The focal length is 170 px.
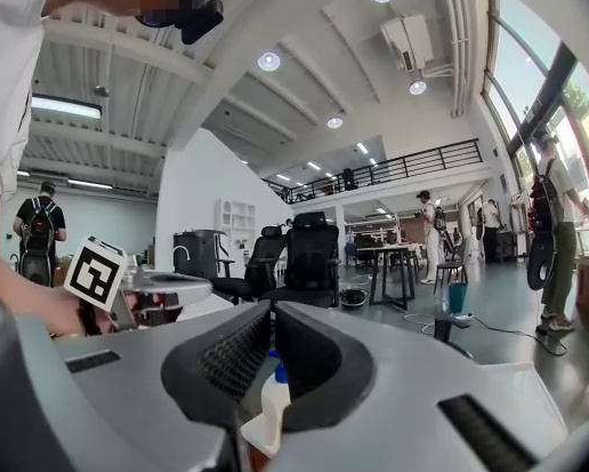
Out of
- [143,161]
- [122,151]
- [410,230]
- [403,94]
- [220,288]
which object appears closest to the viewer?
[220,288]

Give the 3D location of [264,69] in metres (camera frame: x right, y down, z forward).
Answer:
(-0.630, -3.990, 2.980)

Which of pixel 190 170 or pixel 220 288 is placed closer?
pixel 220 288

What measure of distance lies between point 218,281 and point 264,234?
32.59 inches

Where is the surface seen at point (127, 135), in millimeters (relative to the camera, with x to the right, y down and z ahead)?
(-2776, -1626, 1786)

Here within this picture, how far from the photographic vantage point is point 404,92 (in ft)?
14.91

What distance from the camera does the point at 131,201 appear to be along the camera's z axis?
11.721 ft

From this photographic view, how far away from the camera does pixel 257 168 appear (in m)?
8.89

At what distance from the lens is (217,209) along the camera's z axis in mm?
3590

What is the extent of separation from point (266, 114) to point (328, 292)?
23.172 feet

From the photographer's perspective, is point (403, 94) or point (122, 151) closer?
point (122, 151)

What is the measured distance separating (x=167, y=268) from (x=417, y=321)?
10.531 ft

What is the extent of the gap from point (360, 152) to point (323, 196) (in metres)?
2.72

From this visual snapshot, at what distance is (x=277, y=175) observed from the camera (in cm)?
874.7

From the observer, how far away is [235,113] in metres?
5.24

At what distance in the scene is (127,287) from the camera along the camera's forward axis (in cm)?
13.8

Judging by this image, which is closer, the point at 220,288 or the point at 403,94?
the point at 220,288

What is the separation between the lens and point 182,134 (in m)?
1.82

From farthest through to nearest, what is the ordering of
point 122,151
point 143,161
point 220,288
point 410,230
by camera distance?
point 410,230
point 143,161
point 122,151
point 220,288

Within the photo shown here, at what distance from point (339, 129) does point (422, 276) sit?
243.36 inches

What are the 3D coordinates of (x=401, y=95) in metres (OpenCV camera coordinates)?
(4.201, -5.088, 4.745)

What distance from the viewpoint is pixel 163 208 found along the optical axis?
6.930 ft

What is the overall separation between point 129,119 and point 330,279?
3.38m
